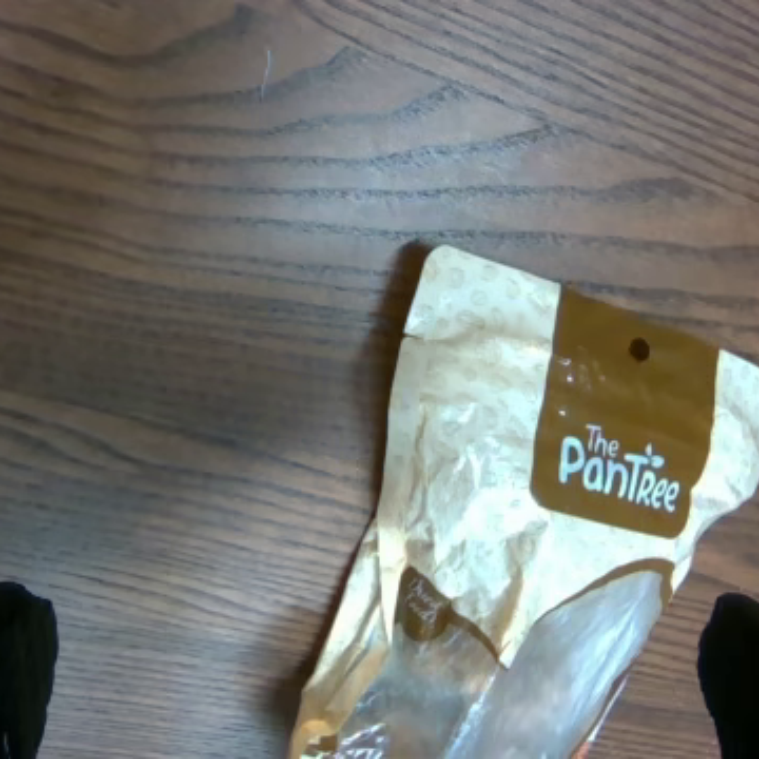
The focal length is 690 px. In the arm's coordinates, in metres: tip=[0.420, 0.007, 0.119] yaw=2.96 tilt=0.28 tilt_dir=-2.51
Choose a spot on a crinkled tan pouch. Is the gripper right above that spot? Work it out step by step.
Crinkled tan pouch: pixel (582, 429)
Spot straight below the gripper: (288, 388)
Error right in the image: about 0.084 m
Error up in the image: about -0.007 m
Image right, in the arm's axes = (cos(yaw), sin(yaw)) = (cos(2.96), sin(2.96)) = (-0.984, 0.181)
Image up, in the arm's axes = (-sin(yaw), cos(yaw)) = (-0.181, -0.984)
Move = error right * image right + error up * image up = 0.084 * (-0.984, 0.181) + (-0.007) * (-0.181, -0.984) = (-0.081, 0.022) m
Target = tip + move = (0.420, 0.007) + (-0.081, 0.022) = (0.339, 0.029) m
Distance to move = sqrt((-0.081)^2 + 0.022^2) = 0.084 m
Lined up (within 0.02 m)? 0.084 >= 0.02, so no
